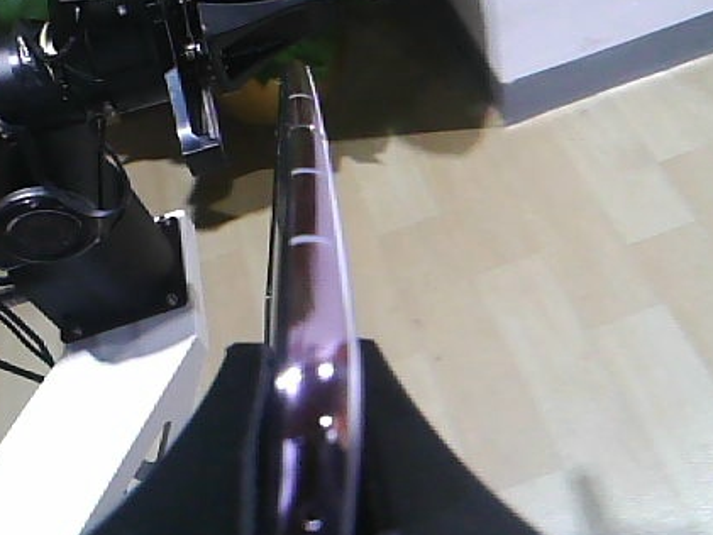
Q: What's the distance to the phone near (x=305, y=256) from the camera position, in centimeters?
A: 11.3 cm
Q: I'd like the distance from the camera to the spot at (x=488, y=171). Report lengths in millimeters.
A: 1553 mm
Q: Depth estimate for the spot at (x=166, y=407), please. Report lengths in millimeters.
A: 521 mm
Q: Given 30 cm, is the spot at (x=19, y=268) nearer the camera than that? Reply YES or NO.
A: NO
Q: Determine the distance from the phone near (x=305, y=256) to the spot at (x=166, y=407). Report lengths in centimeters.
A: 43.1 cm
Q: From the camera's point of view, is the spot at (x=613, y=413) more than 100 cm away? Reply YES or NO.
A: YES
